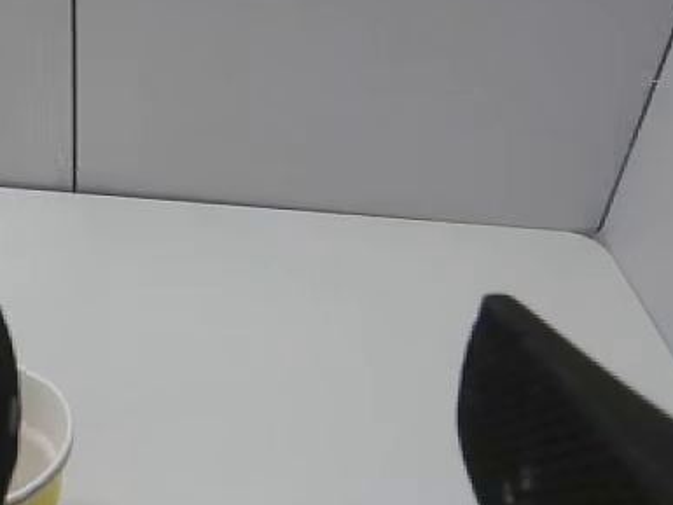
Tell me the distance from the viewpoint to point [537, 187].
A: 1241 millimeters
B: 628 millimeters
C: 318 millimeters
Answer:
B
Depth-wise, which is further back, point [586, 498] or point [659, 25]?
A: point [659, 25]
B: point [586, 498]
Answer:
A
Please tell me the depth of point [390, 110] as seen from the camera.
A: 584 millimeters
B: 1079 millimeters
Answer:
A
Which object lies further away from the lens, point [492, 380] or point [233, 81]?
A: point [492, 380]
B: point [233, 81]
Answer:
B
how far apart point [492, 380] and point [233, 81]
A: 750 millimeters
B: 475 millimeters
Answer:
B
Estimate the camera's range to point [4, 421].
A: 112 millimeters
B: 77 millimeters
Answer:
A
